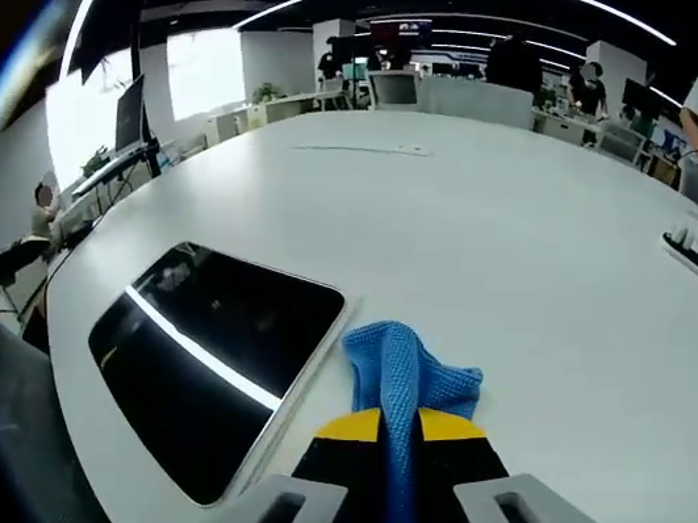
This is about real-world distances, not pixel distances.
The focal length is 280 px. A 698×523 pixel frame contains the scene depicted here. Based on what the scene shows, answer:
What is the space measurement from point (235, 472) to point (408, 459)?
80mm

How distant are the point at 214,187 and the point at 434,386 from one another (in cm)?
45.3

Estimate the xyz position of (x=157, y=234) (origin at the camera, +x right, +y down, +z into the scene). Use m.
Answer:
(-0.269, -0.043, 0.317)

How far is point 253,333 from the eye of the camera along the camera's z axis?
0.525 ft

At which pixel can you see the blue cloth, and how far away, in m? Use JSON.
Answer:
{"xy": [402, 385], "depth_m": 0.101}

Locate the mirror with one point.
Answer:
(213, 354)

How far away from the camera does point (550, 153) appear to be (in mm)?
506

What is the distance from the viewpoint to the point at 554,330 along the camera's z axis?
0.446ft

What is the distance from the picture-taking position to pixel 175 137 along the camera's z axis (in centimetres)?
358.0

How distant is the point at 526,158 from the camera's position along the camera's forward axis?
445mm

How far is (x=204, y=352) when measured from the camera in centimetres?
15.1

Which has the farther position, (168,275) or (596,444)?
(168,275)

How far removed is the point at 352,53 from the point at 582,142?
3.121 m

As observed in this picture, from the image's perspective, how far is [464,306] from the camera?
0.536 feet

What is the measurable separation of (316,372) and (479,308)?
108 millimetres

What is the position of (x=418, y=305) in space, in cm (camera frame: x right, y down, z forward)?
(4.4, 2.8, 17.0)

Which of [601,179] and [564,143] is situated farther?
[564,143]

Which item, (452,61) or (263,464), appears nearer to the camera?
(263,464)

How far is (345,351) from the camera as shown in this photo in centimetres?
13.3
